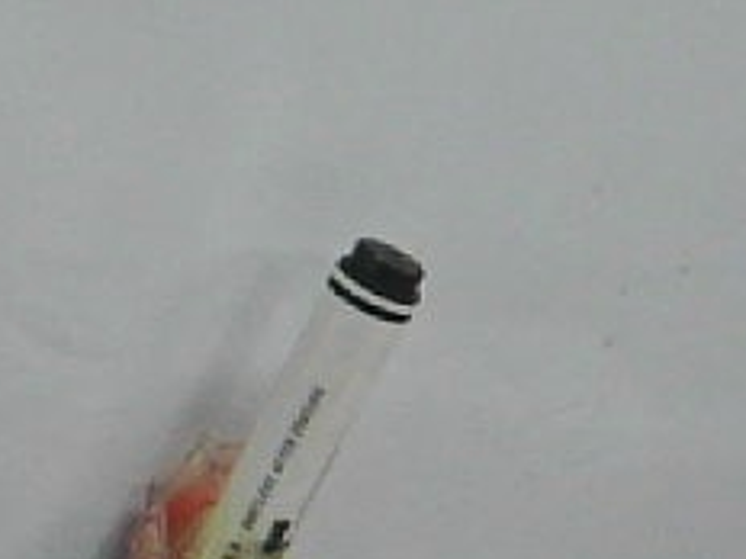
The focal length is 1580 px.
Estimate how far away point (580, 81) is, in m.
0.274
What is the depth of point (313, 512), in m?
0.305
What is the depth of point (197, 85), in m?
0.246
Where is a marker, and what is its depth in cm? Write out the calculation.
Position in the image: (371, 287)
Edges: (232, 473), (303, 510)
Apparent size = sqrt((303 - 232)^2 + (510 - 473)^2) = 80 px
Actual size: about 1.4 cm
Depth = focal length * actual size / apparent size = 1580 * 1.4 / 80 = 27.6 cm
